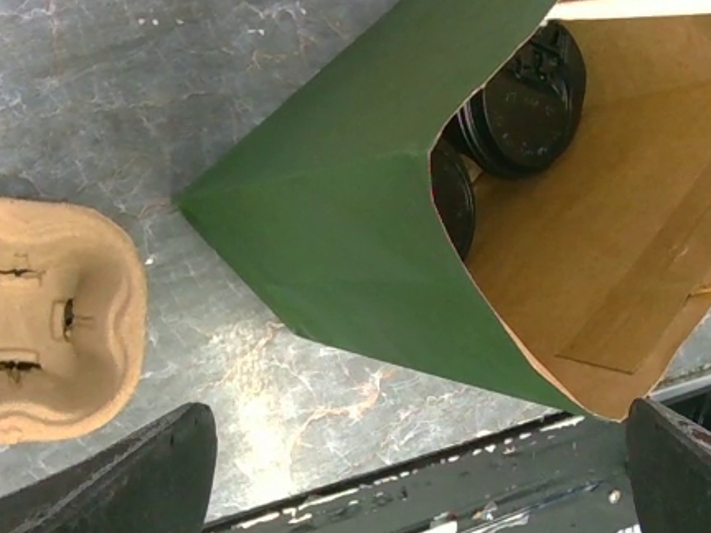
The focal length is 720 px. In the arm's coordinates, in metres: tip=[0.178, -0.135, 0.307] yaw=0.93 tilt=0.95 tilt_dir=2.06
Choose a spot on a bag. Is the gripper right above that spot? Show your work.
Bag: at (612, 243)
Where the gripper would land: (151, 337)
Error right in the image ≈ 0.157 m
Error up in the image ≈ 0.047 m
Image right, in the arm's axes = (cos(yaw), sin(yaw)) = (cos(0.93), sin(0.93)) = (0.598, 0.802)
Image up, in the arm's axes = (-sin(yaw), cos(yaw)) = (-0.802, 0.598)
Move = error right · image right + error up · image up = 0.157 · (0.598, 0.802) + 0.047 · (-0.802, 0.598) = (0.056, 0.154) m
Goal = tip + move = (0.178, -0.135) + (0.056, 0.154) = (0.234, 0.019) m
Length of the move = √(0.056² + 0.154²) = 0.164 m
Lined up (within 0.02 m)? 0.164 ≥ 0.02, so no
